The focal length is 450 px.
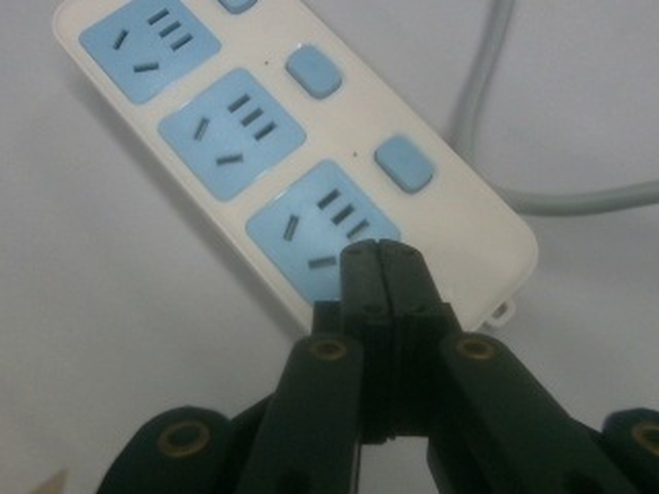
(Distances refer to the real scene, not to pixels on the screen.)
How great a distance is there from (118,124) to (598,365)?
0.196m

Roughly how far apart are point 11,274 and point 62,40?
0.264 feet

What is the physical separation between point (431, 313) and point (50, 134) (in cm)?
16.0

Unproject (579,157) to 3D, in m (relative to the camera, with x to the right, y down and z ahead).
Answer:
(0.099, -0.036, 0.175)

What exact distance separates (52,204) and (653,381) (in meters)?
0.223

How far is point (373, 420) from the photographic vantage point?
0.269ft

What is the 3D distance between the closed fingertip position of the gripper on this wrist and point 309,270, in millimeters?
24

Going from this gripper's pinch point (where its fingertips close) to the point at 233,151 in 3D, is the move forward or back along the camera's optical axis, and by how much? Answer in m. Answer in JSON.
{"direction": "forward", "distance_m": 0.025}

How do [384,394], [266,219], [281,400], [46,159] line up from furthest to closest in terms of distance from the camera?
1. [46,159]
2. [266,219]
3. [384,394]
4. [281,400]

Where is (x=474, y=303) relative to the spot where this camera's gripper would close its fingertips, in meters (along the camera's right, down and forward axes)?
(0.031, 0.010, 0.017)

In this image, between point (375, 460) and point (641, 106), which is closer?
point (375, 460)

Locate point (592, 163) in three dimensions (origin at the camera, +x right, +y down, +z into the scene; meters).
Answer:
(0.104, -0.033, 0.175)

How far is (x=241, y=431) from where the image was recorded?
6.2 cm

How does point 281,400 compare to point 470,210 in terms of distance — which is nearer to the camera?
point 281,400

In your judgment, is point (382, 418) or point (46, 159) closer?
point (382, 418)

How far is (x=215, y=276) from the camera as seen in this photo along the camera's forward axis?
0.515 feet

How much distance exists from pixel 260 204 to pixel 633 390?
14.3 cm

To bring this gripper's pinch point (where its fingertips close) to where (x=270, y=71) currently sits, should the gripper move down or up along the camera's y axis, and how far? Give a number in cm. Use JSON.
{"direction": "up", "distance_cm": 6.3}

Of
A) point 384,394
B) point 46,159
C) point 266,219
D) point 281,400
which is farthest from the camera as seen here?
point 46,159

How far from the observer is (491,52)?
0.183 m

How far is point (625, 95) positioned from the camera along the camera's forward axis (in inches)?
7.21

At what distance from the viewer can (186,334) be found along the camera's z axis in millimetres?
152

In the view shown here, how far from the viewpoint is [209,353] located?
15.1 centimetres

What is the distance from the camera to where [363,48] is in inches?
7.17

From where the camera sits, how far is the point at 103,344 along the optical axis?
150 mm

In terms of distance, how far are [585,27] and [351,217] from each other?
0.147m

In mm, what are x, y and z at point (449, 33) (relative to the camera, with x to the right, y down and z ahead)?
(50, -89, 186)
